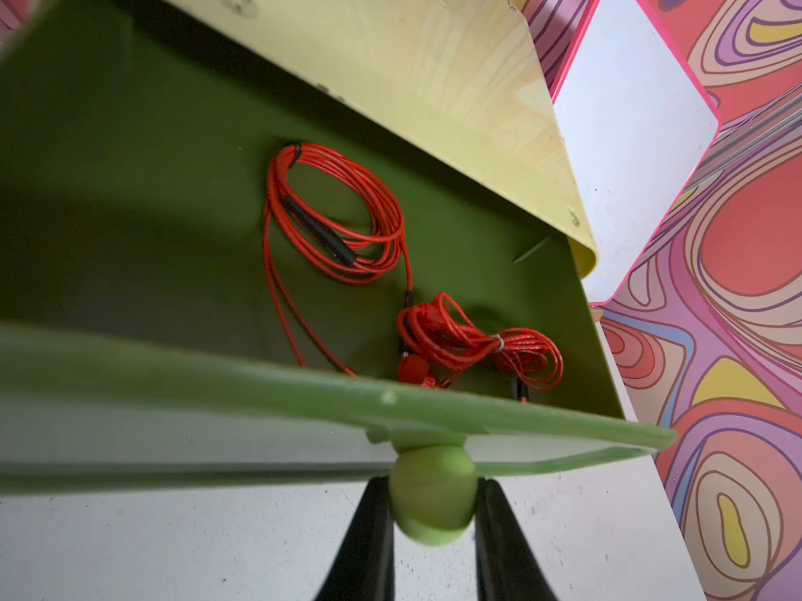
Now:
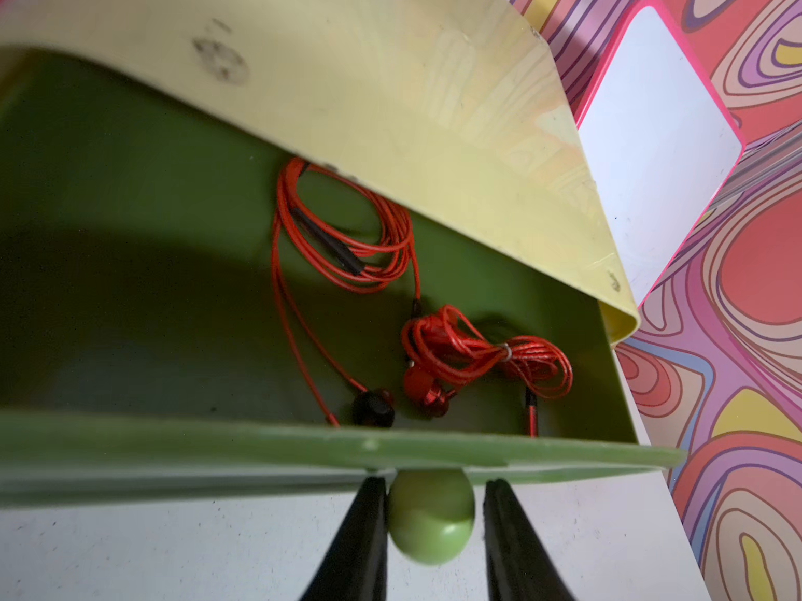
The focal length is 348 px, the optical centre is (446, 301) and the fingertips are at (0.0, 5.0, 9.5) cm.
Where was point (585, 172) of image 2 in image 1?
[563, 148]
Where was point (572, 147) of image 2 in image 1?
[548, 119]
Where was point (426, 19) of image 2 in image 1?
out of view
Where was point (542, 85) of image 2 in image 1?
[525, 64]
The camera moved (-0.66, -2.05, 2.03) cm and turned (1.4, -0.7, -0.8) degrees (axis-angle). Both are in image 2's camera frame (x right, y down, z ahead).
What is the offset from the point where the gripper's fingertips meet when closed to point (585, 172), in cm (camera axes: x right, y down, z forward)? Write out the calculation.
In image 1: (563, 148)
Lens distortion: small, but non-square pixels can throw off triangulation
Depth by eye: about 16.9 cm
Right of the camera: about 6.8 cm
Down from the camera: about -5.9 cm
Offset = (right, down, depth) - fingertips = (6.8, -5.9, 16.9) - (0.0, 5.0, 9.5) = (6.8, -10.9, 7.4) cm
Would the fingertips close on that exact spot? no
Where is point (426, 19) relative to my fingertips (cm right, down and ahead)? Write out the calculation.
In image 1: out of view, so can't triangulate
Depth by eye: about 13.3 cm
Right of the camera: about -0.8 cm
Down from the camera: about -10.1 cm
Offset = (right, down, depth) - fingertips = (-0.8, -10.1, 13.3) - (0.0, 5.0, 9.5) = (-0.8, -15.1, 3.8) cm
Would the fingertips close on that exact spot? no
